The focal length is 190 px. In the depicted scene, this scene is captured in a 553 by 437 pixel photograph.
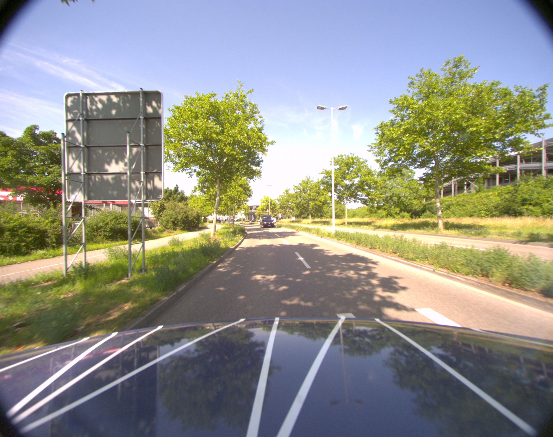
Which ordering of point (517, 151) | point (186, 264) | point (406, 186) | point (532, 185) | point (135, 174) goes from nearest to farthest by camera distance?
point (135, 174) → point (186, 264) → point (517, 151) → point (532, 185) → point (406, 186)

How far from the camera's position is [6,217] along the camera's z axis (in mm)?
8605

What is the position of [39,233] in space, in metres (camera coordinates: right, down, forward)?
(-11.55, 0.61, 9.43)

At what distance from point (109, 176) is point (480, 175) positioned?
24228 millimetres

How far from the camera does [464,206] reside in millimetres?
36323

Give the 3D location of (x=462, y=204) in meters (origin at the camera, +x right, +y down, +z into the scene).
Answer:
(35.15, -3.14, 36.98)

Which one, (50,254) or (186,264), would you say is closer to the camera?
(186,264)

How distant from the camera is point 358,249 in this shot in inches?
360

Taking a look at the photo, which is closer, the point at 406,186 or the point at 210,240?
the point at 210,240

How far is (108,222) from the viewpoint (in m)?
13.2

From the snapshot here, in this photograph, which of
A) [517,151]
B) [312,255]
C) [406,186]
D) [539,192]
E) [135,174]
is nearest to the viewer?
[135,174]

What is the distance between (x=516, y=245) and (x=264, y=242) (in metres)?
13.6

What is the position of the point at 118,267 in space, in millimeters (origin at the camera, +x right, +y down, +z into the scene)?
(-5061, 1466, 6160)

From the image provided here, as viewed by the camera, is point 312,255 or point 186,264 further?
point 312,255

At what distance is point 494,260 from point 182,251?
10.6 meters

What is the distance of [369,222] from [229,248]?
3498cm

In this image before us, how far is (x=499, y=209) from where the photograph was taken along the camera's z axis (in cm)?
2875

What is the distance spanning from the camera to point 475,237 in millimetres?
11881

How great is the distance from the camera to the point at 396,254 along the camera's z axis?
22.2 ft

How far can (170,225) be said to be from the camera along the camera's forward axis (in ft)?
83.5

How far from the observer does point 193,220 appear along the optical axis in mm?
29287

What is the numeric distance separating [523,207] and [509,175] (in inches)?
2308

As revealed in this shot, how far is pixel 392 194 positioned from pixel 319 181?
900 inches
